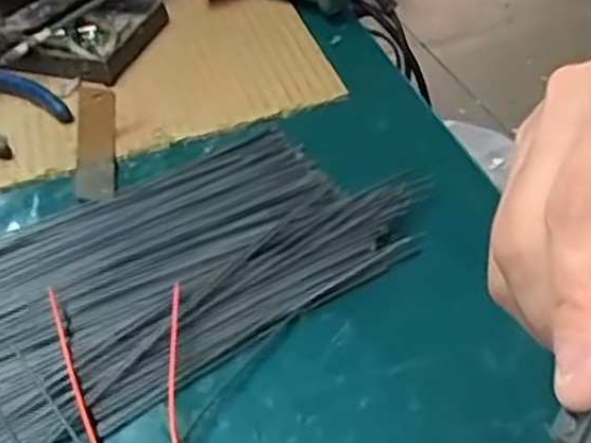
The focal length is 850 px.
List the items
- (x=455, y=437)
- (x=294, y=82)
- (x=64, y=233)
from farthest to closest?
(x=294, y=82) > (x=64, y=233) > (x=455, y=437)

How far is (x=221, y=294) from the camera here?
33.3cm

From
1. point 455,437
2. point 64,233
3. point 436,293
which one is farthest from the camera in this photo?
point 64,233

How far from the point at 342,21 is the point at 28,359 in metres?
0.267

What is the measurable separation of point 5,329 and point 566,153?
9.07 inches

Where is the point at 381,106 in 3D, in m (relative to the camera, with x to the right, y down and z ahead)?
(0.043, -0.057, 0.416)

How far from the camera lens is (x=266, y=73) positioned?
17.85 inches

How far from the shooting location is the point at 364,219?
0.351 meters

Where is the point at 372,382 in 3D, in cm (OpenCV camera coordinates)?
(2.8, 5.7, 30.1)

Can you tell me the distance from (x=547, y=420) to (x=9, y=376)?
0.630 feet

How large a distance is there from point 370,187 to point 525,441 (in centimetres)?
13.4

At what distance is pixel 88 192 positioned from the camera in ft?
1.331

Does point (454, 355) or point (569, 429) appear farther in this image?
point (454, 355)

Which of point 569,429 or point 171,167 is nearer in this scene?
point 569,429

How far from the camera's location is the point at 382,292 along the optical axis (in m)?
0.330

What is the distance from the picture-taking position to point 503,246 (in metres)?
0.204

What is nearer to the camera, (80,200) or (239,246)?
(239,246)

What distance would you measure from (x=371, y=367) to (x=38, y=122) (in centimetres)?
24.6

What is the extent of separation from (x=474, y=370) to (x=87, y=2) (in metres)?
0.341

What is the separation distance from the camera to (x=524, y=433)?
276mm

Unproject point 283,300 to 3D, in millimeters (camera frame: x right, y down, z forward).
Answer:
(-4, 30, 331)

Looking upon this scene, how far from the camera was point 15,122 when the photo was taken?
456 mm

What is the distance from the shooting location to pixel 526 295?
7.97 inches
